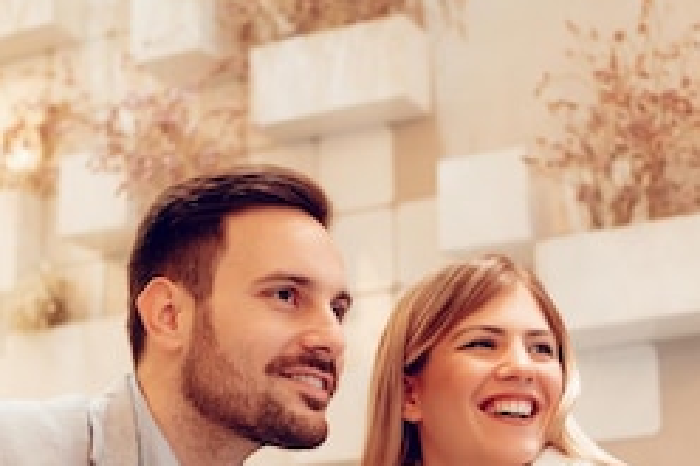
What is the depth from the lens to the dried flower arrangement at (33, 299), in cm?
356.6
